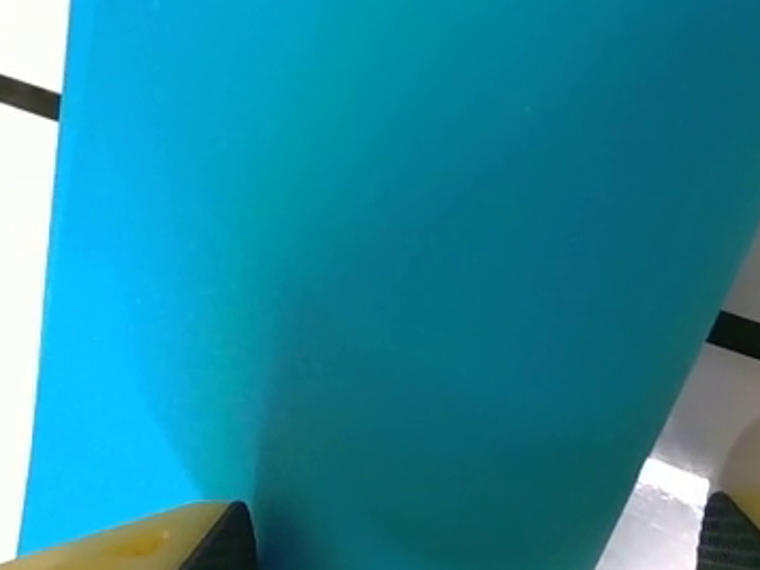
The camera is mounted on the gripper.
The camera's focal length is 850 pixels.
Depth of the paper at (460, 137) from the viewer? No need to be exact. -> 9 centimeters
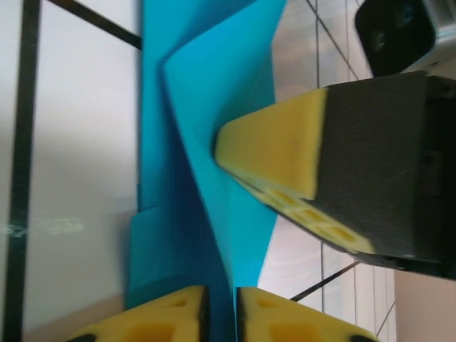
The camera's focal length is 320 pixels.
Depth of the paper at (203, 112) from the viewer? No need to be exact. -> 11 centimeters
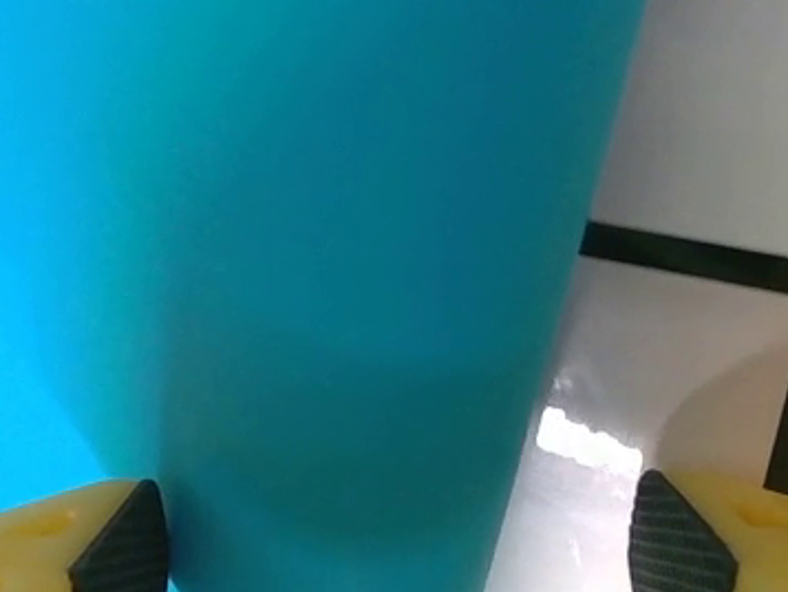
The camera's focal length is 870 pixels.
Depth of the paper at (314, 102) from the viewer? No need to be exact. -> 9 centimeters
